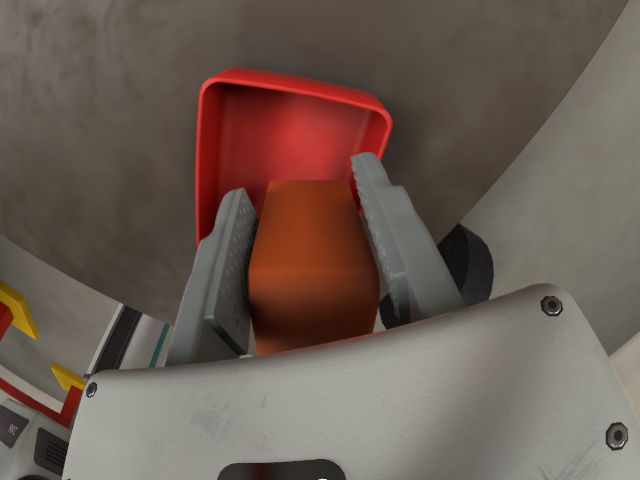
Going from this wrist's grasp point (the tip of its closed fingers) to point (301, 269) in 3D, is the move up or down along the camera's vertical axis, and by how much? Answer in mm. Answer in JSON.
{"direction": "down", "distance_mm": 37}

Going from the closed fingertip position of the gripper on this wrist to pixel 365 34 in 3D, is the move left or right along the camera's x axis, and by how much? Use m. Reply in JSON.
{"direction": "right", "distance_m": 0.035}

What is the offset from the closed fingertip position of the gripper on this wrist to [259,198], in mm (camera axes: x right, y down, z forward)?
(-36, -3, 79)

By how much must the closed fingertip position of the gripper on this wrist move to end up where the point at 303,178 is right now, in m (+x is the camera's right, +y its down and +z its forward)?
(-0.003, -0.015, 0.069)

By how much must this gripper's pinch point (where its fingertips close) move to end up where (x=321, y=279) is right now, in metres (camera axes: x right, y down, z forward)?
(0.009, 0.040, -0.047)

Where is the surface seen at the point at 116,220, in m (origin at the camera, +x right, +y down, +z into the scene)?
(-0.187, -0.018, 0.240)

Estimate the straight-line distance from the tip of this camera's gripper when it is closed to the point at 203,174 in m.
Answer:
0.067

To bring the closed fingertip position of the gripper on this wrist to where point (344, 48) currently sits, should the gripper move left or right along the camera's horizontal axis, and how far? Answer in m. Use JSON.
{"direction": "right", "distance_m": 0.023}

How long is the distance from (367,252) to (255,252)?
3.9 cm

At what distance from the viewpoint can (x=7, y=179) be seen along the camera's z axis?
20.5 cm

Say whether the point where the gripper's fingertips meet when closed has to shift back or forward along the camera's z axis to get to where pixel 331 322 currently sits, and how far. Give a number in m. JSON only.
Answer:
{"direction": "back", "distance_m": 0.042}

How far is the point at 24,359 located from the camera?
308.4 centimetres

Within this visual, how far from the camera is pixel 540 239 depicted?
142.8 centimetres

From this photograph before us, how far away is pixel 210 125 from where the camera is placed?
16.1cm

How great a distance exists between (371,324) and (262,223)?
0.189 feet

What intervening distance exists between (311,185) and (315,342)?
8.2 centimetres

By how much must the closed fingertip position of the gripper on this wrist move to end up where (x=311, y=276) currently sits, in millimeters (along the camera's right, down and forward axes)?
(6, 39, -47)

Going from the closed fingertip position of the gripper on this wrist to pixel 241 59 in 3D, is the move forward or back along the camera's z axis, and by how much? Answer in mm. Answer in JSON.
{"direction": "forward", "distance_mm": 20}

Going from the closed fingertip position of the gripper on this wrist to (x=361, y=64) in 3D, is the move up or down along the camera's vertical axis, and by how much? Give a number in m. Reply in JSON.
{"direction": "up", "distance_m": 0.079}

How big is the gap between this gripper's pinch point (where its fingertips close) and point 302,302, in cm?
6.7
